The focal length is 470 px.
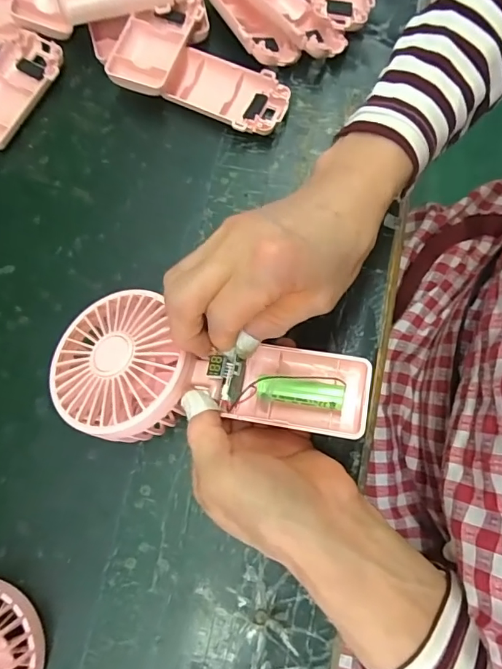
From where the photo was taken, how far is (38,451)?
1.023 ft

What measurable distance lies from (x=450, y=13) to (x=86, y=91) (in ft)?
0.881

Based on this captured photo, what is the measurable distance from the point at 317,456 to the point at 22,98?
0.343 meters

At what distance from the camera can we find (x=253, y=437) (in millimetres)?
270

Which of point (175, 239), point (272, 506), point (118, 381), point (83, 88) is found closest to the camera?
point (272, 506)

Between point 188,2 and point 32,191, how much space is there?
18.8 cm

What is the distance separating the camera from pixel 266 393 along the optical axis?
0.261 m

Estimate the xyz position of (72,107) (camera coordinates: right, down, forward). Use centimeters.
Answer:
(-13.9, -17.7, 37.3)

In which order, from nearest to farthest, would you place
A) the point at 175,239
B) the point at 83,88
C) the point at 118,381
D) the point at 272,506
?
the point at 272,506, the point at 118,381, the point at 175,239, the point at 83,88

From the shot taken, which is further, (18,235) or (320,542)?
(18,235)

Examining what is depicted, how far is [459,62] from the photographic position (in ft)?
0.800

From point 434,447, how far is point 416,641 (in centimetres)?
15.0

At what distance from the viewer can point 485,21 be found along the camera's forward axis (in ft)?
0.785

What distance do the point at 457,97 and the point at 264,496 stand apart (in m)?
0.226

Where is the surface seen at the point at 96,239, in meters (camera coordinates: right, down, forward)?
(-0.112, -0.069, 0.346)

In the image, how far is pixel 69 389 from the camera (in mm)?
274

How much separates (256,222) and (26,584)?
0.263 m

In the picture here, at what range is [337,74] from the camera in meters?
0.367

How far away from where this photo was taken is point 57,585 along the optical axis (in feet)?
0.965

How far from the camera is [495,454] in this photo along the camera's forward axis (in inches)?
8.33

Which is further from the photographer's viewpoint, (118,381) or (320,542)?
(118,381)

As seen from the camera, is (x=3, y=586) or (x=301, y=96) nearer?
(x=3, y=586)

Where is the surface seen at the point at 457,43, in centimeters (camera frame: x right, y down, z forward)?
(10.8, -15.2, 24.2)
